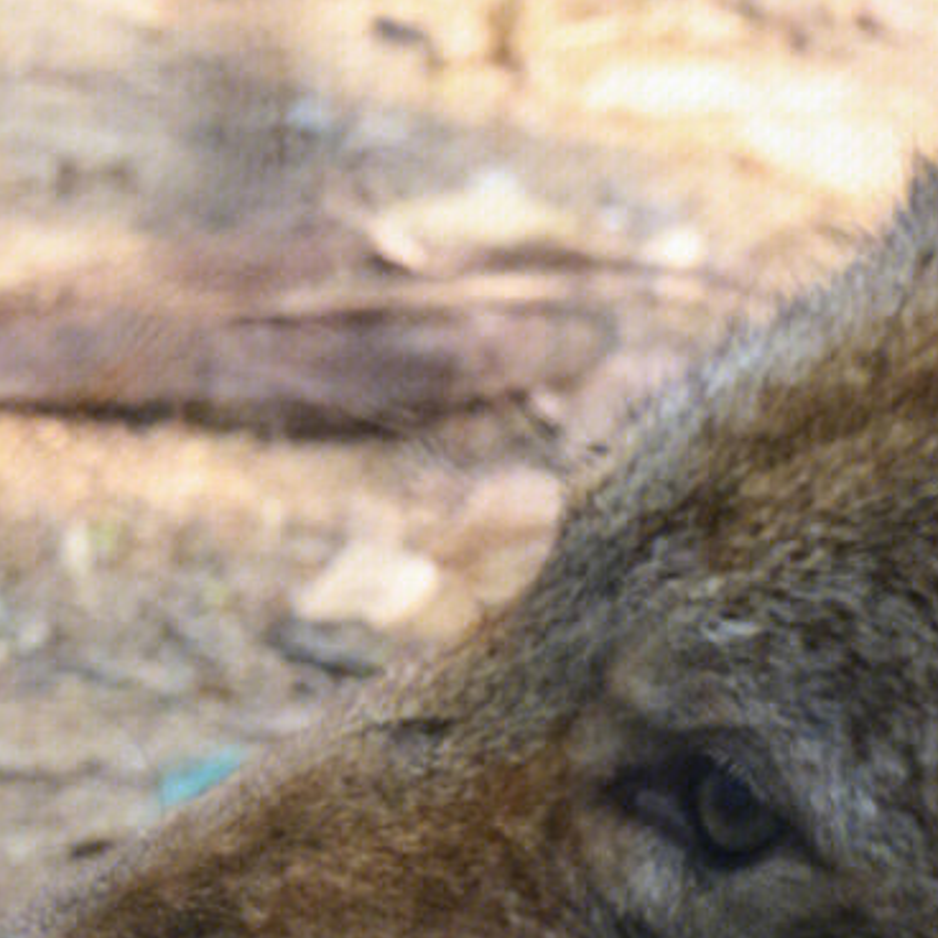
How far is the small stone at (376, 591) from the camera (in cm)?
594.1
